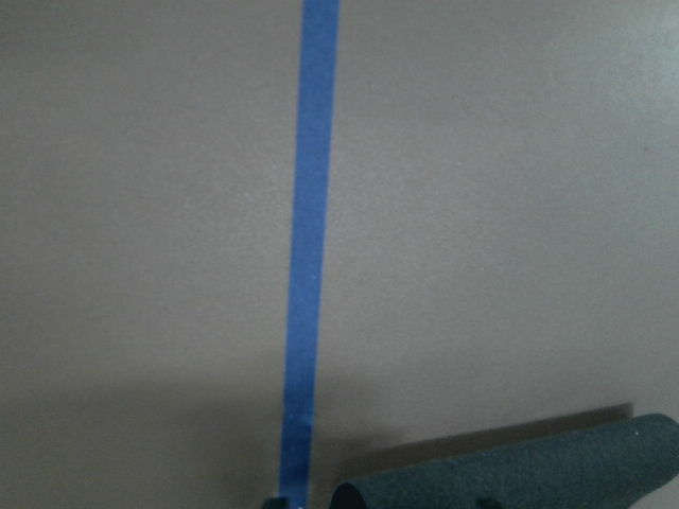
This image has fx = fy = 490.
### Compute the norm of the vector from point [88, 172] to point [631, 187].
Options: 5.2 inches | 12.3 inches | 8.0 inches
8.0 inches

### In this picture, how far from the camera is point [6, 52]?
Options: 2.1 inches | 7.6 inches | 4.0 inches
4.0 inches

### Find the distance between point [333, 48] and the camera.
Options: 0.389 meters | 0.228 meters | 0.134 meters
0.134 meters

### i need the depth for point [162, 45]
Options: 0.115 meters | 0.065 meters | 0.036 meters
0.115 meters

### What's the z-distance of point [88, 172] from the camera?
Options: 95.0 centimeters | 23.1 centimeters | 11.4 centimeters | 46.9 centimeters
11.4 centimeters

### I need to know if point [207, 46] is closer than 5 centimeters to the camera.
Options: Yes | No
No

